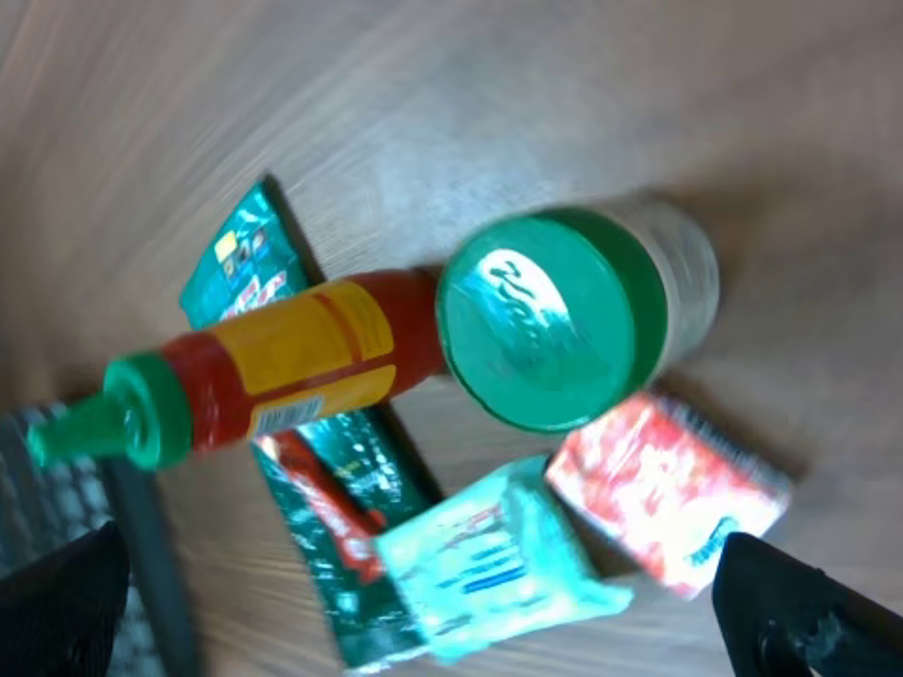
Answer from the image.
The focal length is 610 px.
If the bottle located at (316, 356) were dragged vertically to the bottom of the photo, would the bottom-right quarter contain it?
no

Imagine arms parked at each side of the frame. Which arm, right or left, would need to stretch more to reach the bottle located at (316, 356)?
right

